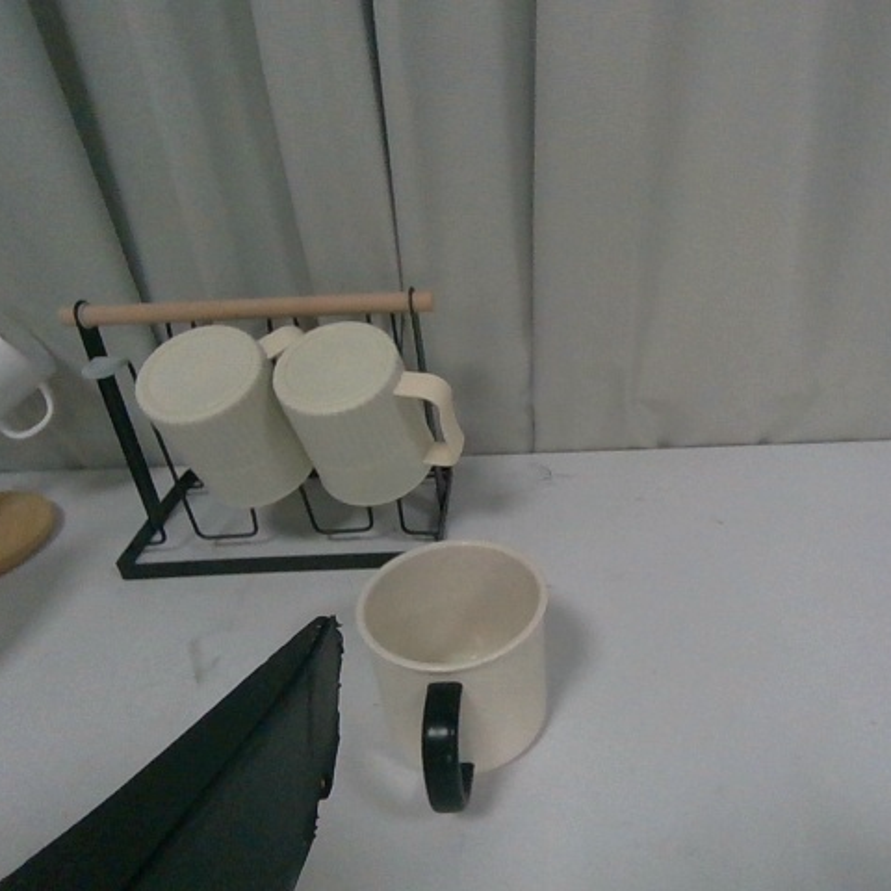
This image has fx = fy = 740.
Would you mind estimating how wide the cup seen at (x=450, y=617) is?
0.079 metres.
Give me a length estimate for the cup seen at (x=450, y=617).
0.119 metres.
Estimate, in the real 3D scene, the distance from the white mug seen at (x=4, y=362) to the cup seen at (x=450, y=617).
0.337 metres.
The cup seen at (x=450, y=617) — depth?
0.431 metres.
